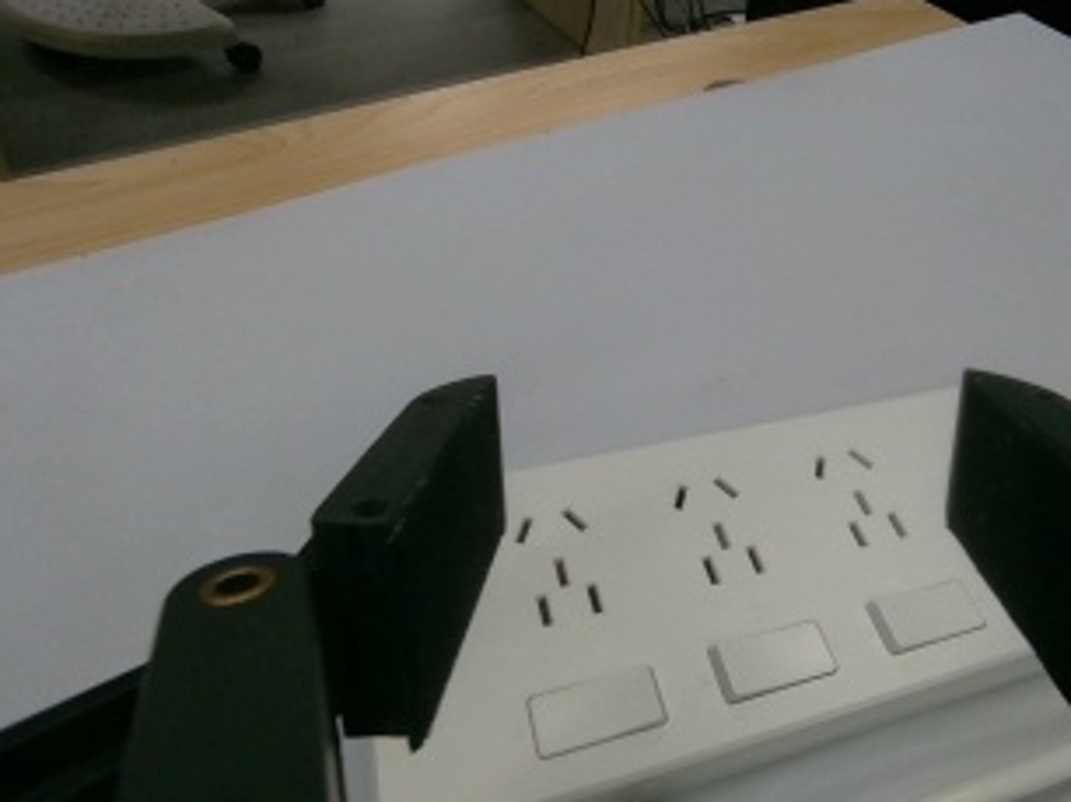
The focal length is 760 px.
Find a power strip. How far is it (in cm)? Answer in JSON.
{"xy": [736, 607], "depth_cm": 19.0}
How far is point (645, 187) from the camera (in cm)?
35.6
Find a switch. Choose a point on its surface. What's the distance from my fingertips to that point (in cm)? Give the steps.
Where the fingertips would meet: pixel (717, 425), depth ≈ 11.2 cm
Switch: pixel (600, 709), depth ≈ 17.0 cm
Ahead = object depth - fingertip depth = 17.0 - 11.2 = 5.8 cm
Right of the fingertips ≈ -2.1 cm
Down from the fingertips ≈ 6.7 cm
Straight-line distance = √(ahead² + right² + down²) = √(5.8² + (-2.1)² + 6.7²) = 9.1 cm
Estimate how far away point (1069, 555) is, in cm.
8.2
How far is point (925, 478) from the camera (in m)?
0.225
